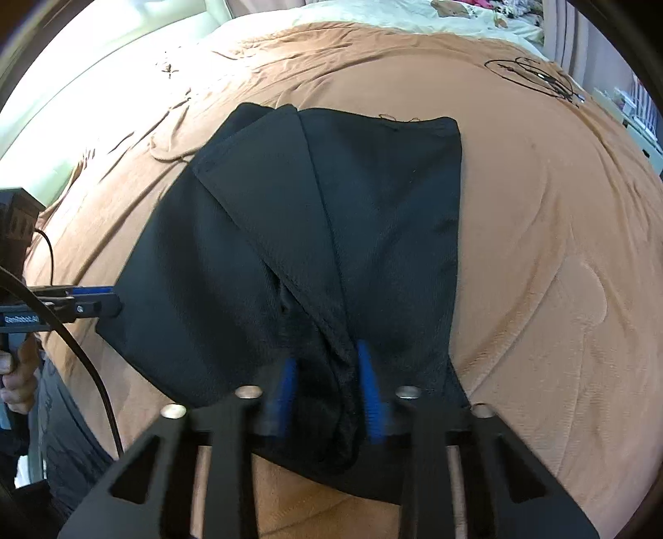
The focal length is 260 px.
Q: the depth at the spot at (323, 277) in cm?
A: Looks like 14.4 cm.
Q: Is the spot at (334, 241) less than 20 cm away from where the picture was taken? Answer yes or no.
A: yes
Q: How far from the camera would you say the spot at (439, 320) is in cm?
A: It's about 13.1 cm away.
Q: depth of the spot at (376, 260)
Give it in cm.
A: Around 14.5 cm.
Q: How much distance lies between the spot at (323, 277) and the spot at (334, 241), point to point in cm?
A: About 2.5 cm.
